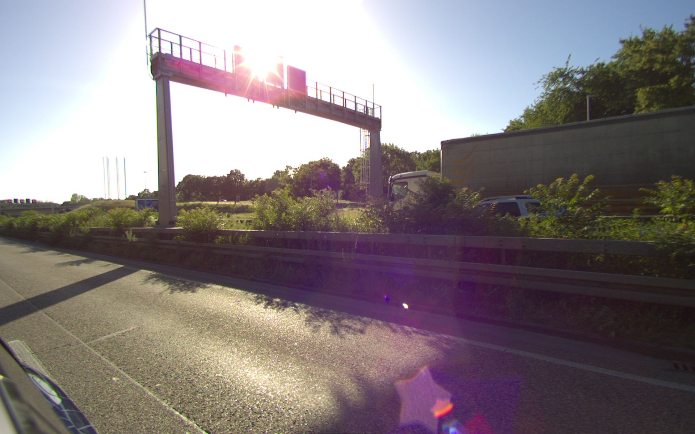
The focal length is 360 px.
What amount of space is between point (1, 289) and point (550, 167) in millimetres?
15334

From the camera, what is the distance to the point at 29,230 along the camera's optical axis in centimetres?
3004

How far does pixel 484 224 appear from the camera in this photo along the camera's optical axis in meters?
6.41

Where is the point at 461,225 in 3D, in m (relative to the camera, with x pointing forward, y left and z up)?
(6.52, -2.16, -0.17)

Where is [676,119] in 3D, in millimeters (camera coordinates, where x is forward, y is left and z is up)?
(9902, -9170, 2566)

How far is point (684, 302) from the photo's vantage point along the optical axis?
409cm

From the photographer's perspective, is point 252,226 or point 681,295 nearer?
point 681,295

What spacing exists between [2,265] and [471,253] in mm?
15895

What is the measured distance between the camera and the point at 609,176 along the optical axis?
35.5 ft

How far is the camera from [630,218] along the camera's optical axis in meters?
5.08

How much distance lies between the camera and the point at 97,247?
17.5 metres

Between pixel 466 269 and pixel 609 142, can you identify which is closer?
pixel 466 269

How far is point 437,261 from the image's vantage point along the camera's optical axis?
614 cm

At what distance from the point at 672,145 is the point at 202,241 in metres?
13.9

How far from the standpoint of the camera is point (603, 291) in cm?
461

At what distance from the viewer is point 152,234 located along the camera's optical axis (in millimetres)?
13819

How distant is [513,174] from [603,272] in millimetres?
8642

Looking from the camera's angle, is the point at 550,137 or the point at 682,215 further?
the point at 550,137

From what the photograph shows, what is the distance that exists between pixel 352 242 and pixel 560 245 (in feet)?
13.4

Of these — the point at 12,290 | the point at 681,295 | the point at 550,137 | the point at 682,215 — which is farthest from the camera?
the point at 550,137

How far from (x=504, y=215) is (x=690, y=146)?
7685 mm

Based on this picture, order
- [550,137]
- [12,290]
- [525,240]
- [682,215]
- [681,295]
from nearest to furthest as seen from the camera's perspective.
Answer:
[681,295], [525,240], [682,215], [12,290], [550,137]

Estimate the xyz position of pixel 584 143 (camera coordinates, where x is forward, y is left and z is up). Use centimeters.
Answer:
(1125, -756, 218)
